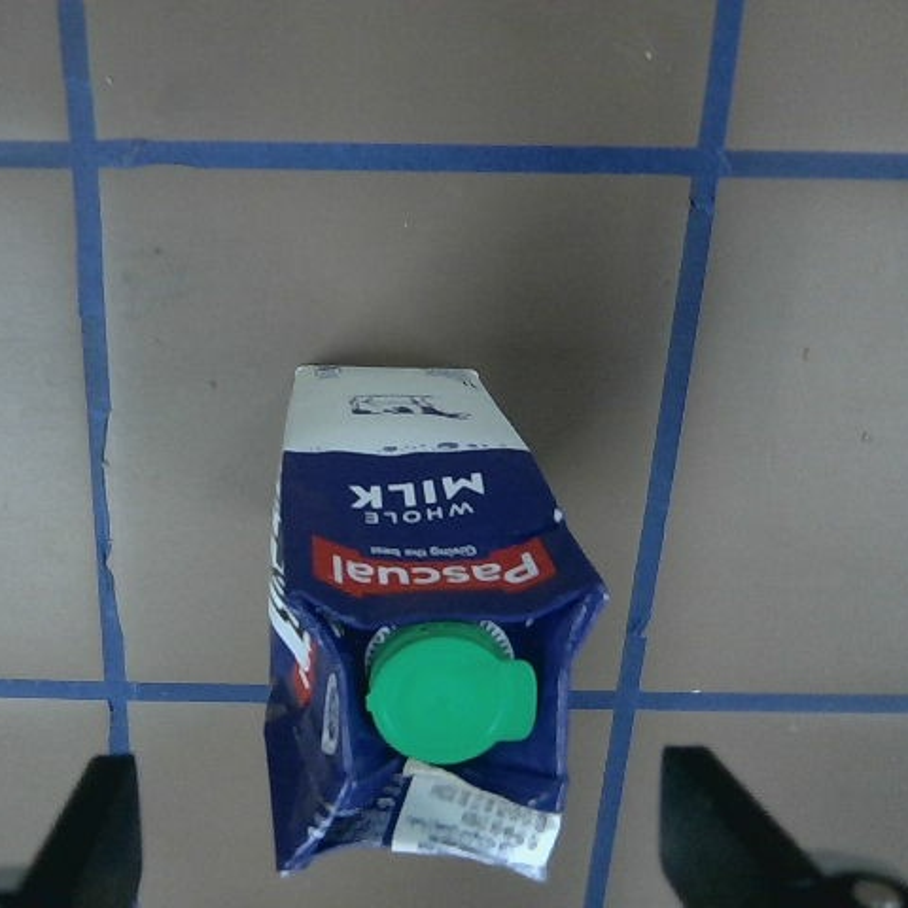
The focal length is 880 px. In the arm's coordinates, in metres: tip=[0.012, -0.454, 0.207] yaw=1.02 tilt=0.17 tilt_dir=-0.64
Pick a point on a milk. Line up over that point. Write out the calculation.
Milk: pixel (420, 663)
Spot straight below the gripper: (386, 692)
Offset right in the picture ≈ 0.007 m
Offset up in the picture ≈ 0.007 m
Picture right, in the arm's axes = (cos(yaw), sin(yaw)) = (cos(1.02), sin(1.02)) = (0.523, 0.852)
Picture up, in the arm's axes = (-sin(yaw), cos(yaw)) = (-0.852, 0.523)
Move = offset right × picture right + offset up × picture up = 0.007 × (0.523, 0.852) + 0.007 × (-0.852, 0.523) = (-0.002, 0.010) m
New position = tip + move = (0.012, -0.454) + (-0.002, 0.010) = (0.010, -0.444) m
Distance to move = √((-0.002)² + 0.010²) = 0.010 m
Lined up before the move (within 0.02 m)? 0.010 < 0.02, so yes
